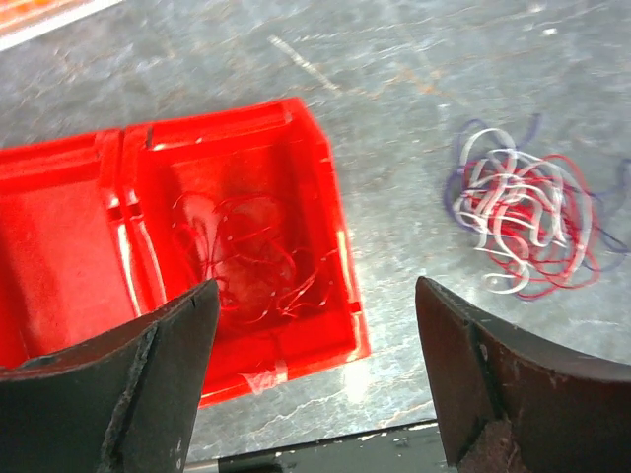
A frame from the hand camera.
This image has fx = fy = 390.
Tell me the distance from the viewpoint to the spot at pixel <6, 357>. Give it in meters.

That's 0.250m.

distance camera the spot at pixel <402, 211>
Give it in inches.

Maybe 13.0in.

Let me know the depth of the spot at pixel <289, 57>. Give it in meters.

Roughly 0.298m from the viewpoint.

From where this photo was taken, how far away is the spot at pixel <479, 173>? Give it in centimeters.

I'd say 33.5cm.

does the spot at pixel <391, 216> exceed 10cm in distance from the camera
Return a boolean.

true

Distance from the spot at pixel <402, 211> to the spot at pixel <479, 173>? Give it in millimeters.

Looks like 76mm.

